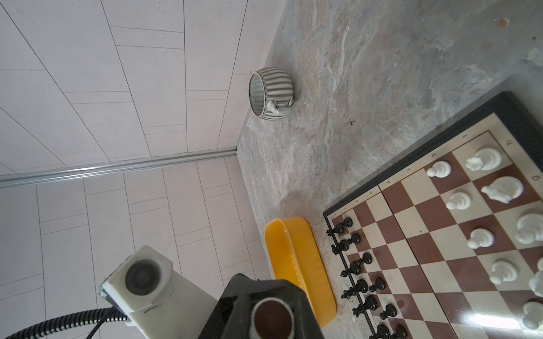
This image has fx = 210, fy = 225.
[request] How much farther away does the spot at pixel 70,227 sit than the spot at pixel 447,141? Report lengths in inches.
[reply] 18.9 inches.
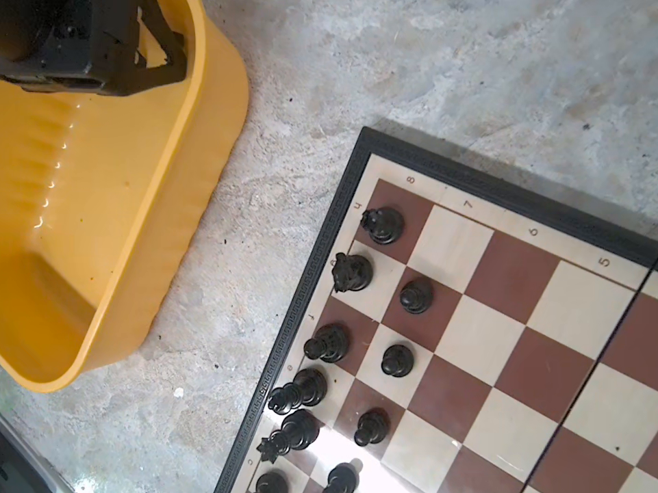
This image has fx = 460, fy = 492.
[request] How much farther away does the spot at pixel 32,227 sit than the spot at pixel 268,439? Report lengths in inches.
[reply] 5.3 inches.
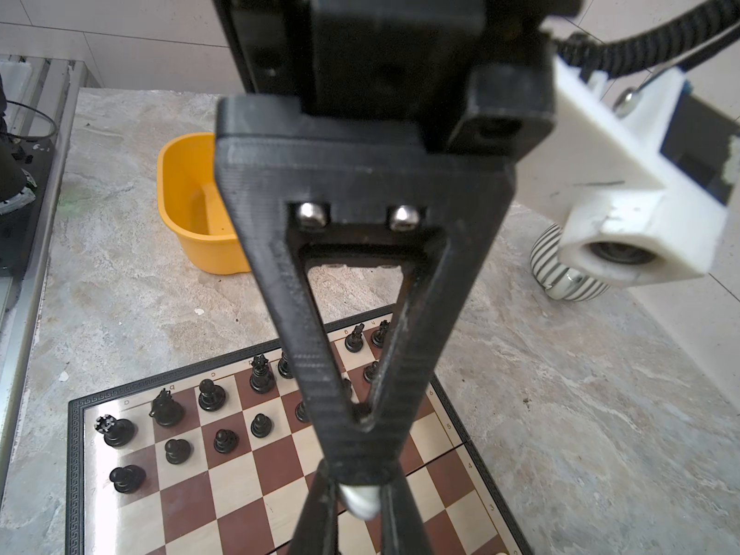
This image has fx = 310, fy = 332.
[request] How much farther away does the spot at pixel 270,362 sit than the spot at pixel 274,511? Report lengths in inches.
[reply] 2.5 inches.
